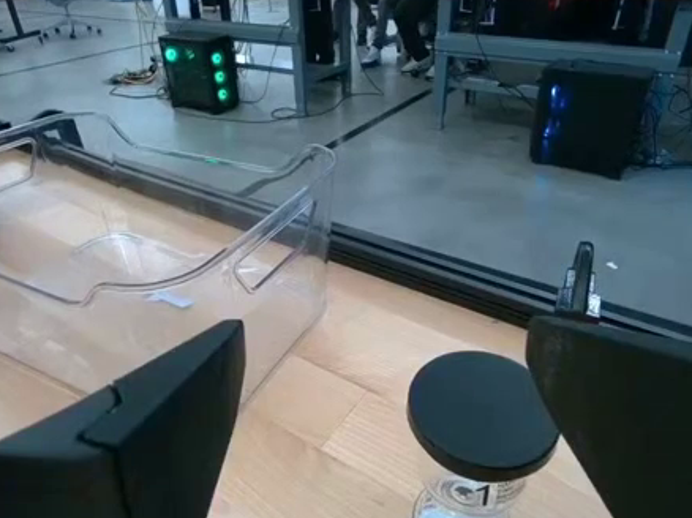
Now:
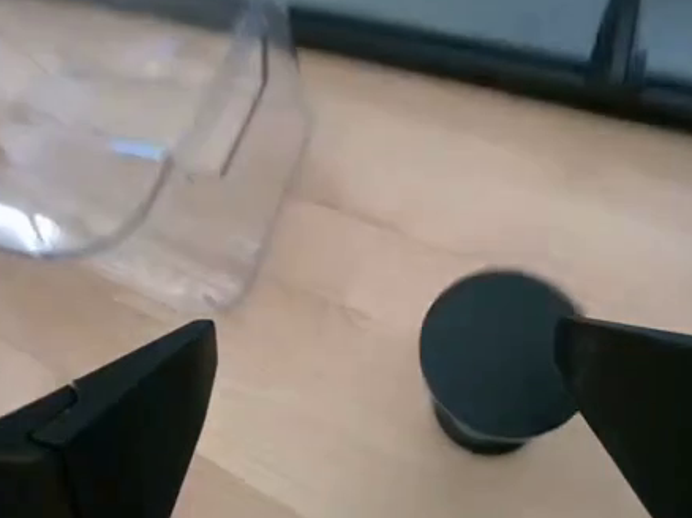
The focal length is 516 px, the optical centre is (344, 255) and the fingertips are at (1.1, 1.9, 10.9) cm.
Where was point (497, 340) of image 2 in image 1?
[469, 398]
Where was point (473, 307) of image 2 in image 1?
[452, 377]
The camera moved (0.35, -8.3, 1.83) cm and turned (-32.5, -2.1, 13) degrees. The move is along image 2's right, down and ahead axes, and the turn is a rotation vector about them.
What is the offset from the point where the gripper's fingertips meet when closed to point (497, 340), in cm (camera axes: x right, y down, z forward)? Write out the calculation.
In image 1: (469, 398)
Lens distortion: small
Without the rotation = (469, 398) rotated by (32.5, 2.1, -13) degrees = (488, 64)
Shift in y = 64 - 340 = -276 px
Pixels from centre = 64 - 255 = -191 px
Depth = (focal length × move down - pixels from centre × move ahead) / shift = (516 × (-8.3) - (-191) × 1.83) / (-276) = (-4282.8 - (-349.53)) / (-276) = -3933.27 / (-276) = 14.3 cm
Right of the camera = (x - centre x) × depth / focal length = (497 - 344) × 14.3 / 516 = 4.2 cm
Down from the camera = (y - centre y) × depth / focal length = (340 - 255) × 14.3 / 516 = 2.4 cm
Offset = (right, down, depth) - fingertips = (4.2, 2.4, 14.3) - (1.1, 1.9, 10.9) = (3.1, 0.5, 3.4) cm
Between the fingers? no
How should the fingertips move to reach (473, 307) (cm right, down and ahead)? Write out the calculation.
In image 1: (452, 377)
Lens distortion: small
Without the rotation = (452, 377) rotated by (32.5, 2.1, -13) degrees = (468, 45)
Shift in y = 45 - 307 = -262 px
Pixels from centre = 45 - 255 = -210 px
Depth = (focal length × move down - pixels from centre × move ahead) / shift = (516 × (-8.3) - (-210) × 1.83) / (-262) = (-4282.8 - (-384.3)) / (-262) = -3898.5 / (-262) = 14.9 cm
Right of the camera = (x - centre x) × depth / focal length = (473 - 344) × 14.9 / 516 = 3.7 cm
Down from the camera = (y - centre y) × depth / focal length = (307 - 255) × 14.9 / 516 = 1.5 cm
Offset = (right, down, depth) - fingertips = (3.7, 1.5, 14.9) - (1.1, 1.9, 10.9) = (2.6, -0.4, 4.0) cm
Between the fingers? no
